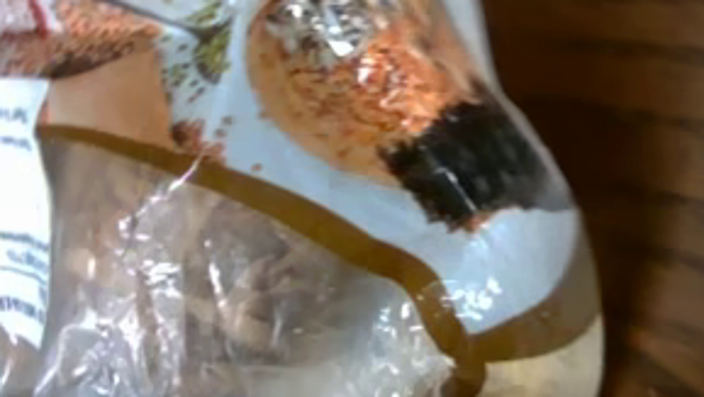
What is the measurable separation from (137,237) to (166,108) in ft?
0.07

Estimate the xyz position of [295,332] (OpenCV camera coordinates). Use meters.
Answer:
(-0.007, 0.017, 0.104)

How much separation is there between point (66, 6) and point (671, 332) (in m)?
0.10

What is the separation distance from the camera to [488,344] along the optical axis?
0.09m

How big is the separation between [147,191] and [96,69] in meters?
0.02

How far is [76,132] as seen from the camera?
120mm

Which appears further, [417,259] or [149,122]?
[149,122]

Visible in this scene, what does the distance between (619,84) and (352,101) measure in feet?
0.10

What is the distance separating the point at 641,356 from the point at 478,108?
0.108ft

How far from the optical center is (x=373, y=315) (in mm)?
97

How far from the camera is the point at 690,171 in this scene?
0.08 metres

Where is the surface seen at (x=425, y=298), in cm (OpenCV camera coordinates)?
(0.9, 1.1, 9.1)

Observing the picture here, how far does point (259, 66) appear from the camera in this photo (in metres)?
0.10

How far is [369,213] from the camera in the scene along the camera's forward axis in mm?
93

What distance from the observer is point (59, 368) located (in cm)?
13.3

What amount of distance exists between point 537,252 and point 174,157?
53 millimetres

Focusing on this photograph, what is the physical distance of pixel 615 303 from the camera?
8.6 cm

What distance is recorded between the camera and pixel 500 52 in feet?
0.31

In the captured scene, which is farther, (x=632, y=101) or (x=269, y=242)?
(x=269, y=242)

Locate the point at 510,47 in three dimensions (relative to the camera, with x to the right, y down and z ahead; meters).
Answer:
(0.019, -0.018, 0.092)
